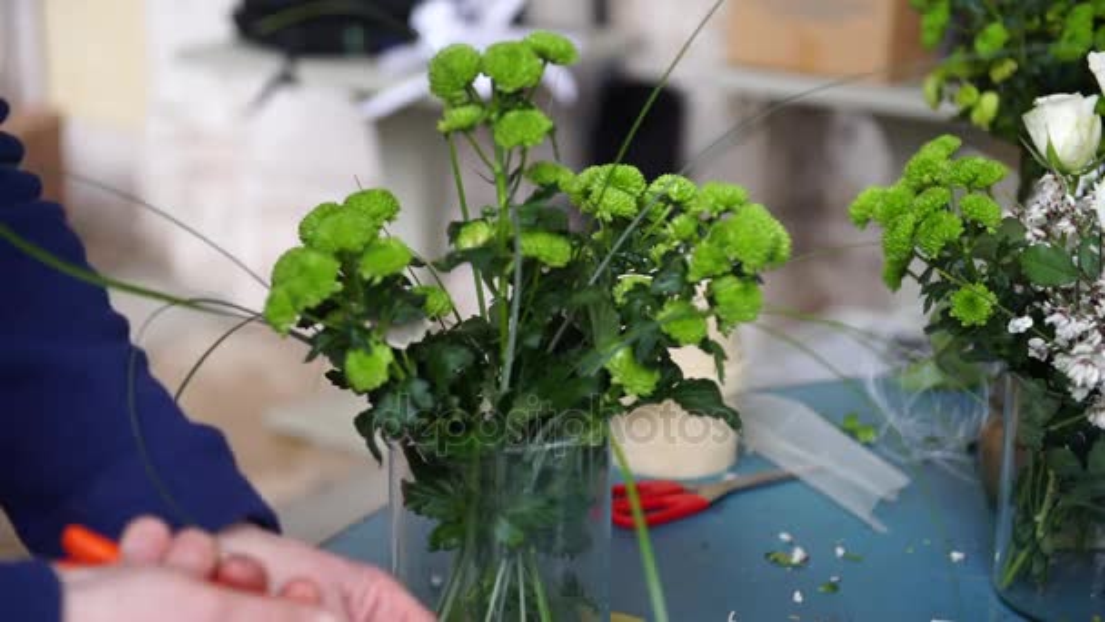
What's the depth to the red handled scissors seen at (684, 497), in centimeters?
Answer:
Around 158.9 centimeters.
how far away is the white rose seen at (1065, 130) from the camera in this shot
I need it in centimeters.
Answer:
That's 138.4 centimeters.
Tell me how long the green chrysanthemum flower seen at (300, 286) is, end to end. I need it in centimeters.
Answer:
I'd say 4.5 centimeters.
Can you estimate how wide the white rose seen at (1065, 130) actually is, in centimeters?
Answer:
4.7 centimeters, roughly.
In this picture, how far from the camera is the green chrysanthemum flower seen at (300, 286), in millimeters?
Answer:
Roughly 1171 millimeters.
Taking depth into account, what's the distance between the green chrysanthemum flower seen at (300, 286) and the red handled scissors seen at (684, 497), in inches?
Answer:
Estimated: 19.2 inches.
